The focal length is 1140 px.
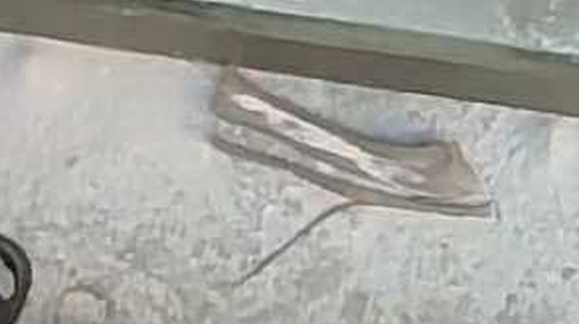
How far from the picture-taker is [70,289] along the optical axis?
53.99 inches

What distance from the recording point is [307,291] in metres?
1.341

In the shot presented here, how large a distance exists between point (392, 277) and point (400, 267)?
1.5cm

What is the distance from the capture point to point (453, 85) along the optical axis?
135.1 centimetres

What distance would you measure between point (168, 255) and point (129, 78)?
21.7cm

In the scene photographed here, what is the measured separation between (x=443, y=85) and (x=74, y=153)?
447 mm

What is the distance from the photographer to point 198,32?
1.373 m

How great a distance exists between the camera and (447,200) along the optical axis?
1339 millimetres

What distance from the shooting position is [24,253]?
136.9 cm

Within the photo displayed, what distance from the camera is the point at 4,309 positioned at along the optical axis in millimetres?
1347

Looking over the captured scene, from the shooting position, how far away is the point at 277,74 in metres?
1.372

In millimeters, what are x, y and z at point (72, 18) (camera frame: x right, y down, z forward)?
(-258, -171, 1386)

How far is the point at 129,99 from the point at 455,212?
16.16 inches

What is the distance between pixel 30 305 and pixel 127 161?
20.0 centimetres

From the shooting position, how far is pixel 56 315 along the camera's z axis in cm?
136.7

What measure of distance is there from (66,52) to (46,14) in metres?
0.050

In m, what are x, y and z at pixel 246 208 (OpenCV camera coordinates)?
(-0.051, 0.055, 1.360)

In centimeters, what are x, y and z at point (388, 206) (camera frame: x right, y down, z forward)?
(11.6, 5.2, 134.2)
